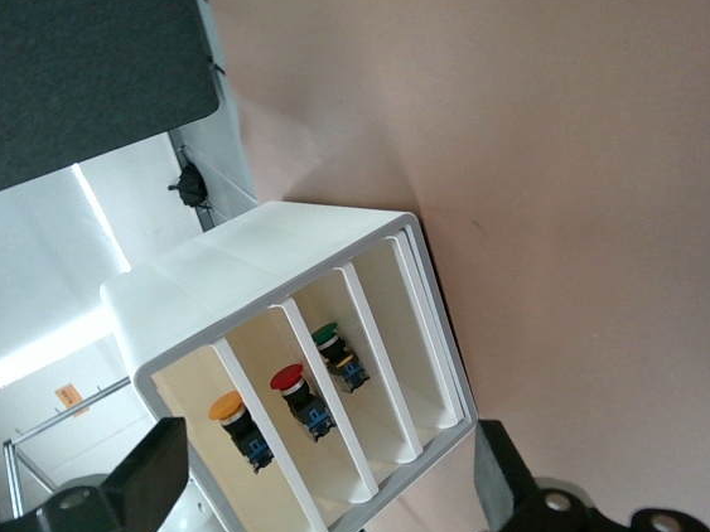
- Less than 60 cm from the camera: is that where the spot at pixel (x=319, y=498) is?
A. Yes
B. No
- A.
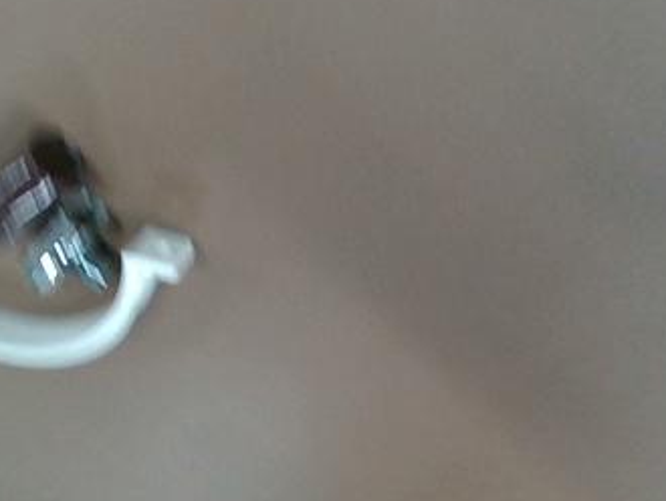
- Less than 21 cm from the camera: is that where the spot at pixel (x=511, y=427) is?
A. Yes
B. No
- B.
